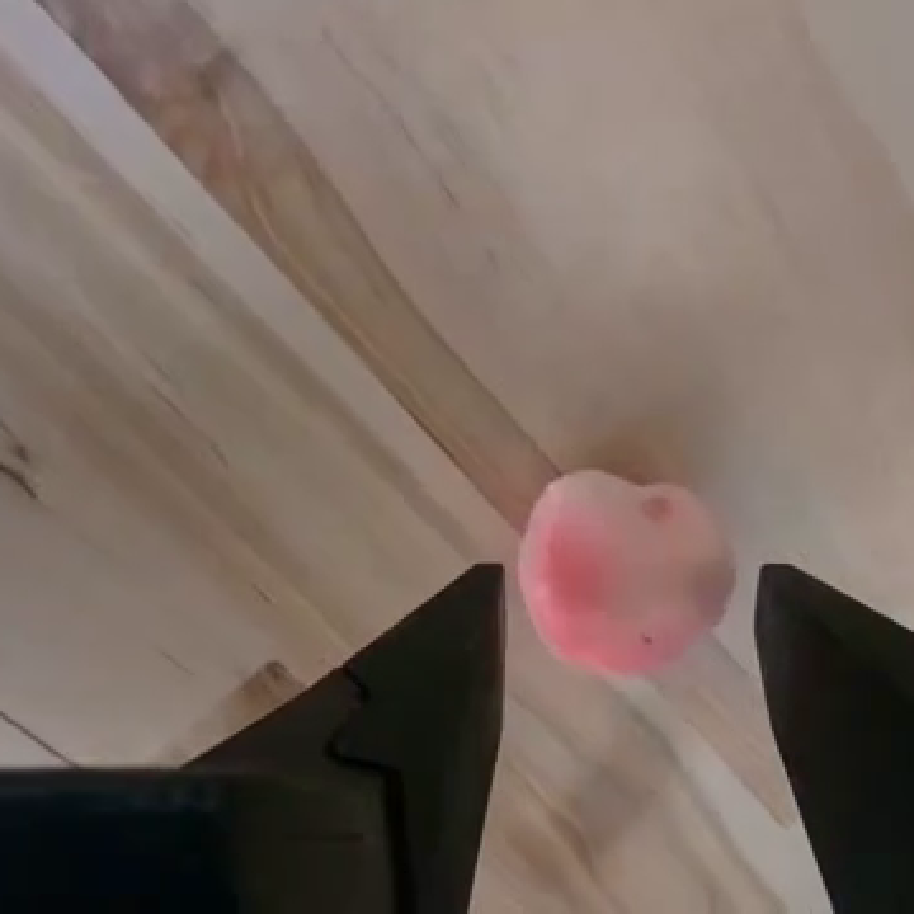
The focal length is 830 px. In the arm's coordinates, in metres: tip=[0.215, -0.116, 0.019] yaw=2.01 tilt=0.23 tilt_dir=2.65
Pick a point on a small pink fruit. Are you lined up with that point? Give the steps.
Small pink fruit: at (625, 569)
Going straight down, the gripper lands at: (627, 578)
Offset right in the image ≈ 0.000 m
Offset up in the image ≈ 0.001 m
Image right, in the arm's axes = (cos(yaw), sin(yaw)) = (cos(2.01), sin(2.01)) = (-0.425, 0.905)
Image up, in the arm's axes = (-sin(yaw), cos(yaw)) = (-0.905, -0.425)
Move = offset right * image right + offset up * image up = 0.000 * (-0.425, 0.905) + 0.001 * (-0.905, -0.425) = (-0.001, 0.000) m
Goal = tip + move = (0.215, -0.116) + (-0.001, 0.000) = (0.214, -0.116) m
Length of the move = sqrt((-0.001)^2 + 0.000^2) = 0.001 m
Lined up (within 0.02 m)? 0.001 < 0.02, so yes
